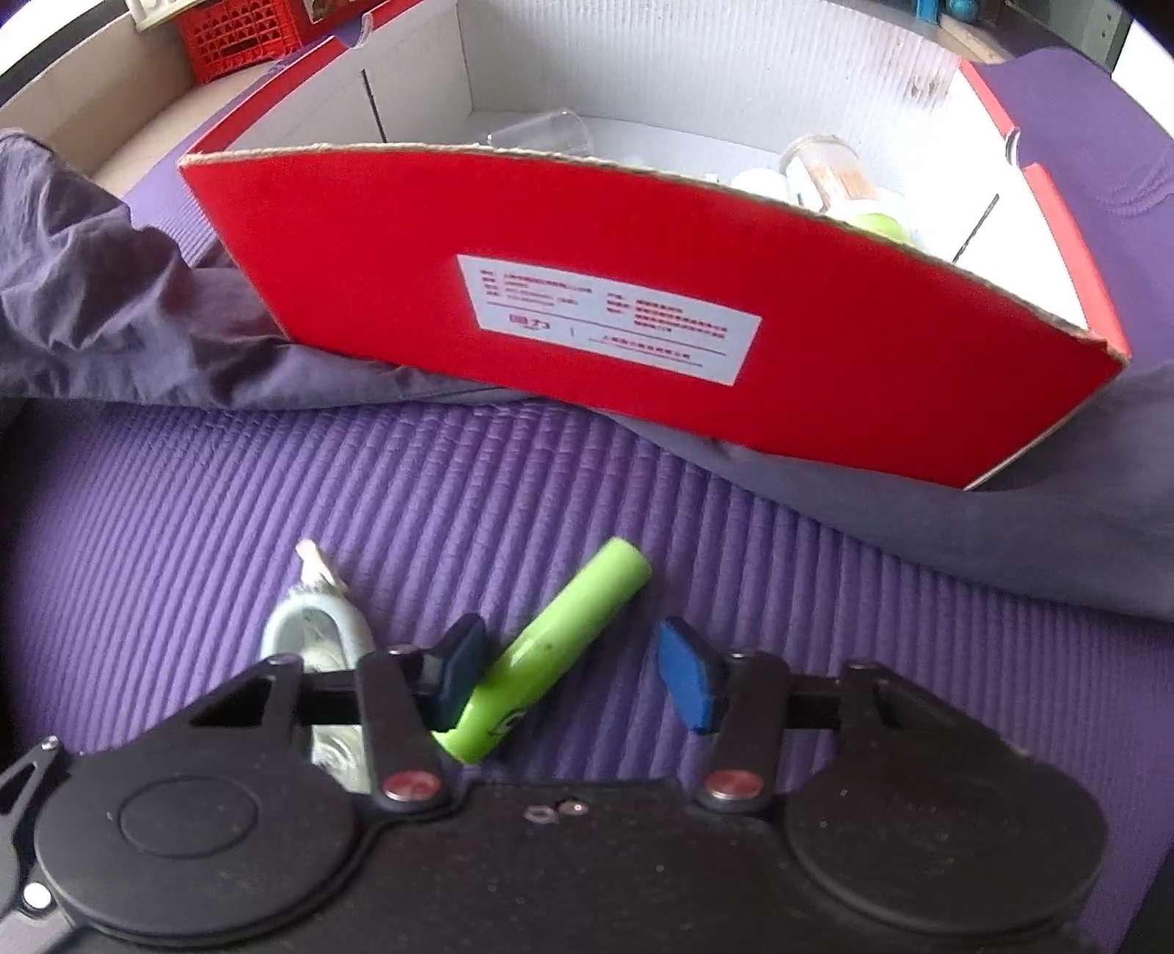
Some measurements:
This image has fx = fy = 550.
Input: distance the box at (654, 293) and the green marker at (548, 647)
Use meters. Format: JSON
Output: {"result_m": 0.097}
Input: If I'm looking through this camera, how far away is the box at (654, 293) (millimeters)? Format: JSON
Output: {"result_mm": 126}
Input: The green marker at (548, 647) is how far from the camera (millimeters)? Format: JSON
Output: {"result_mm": 147}
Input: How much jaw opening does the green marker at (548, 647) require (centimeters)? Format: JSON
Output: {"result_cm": 1.6}
